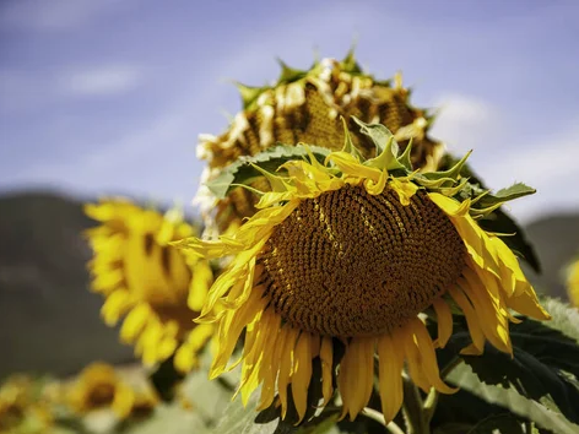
Find the true width of the large sunflower head @ (x=358, y=280).
Around 22.0 cm across.

I need the width of the drooping petal @ (x=390, y=375).
It's about 1.6 cm across.

How long is the drooping petal @ (x=390, y=375) in reality?
Around 6.3 cm long.

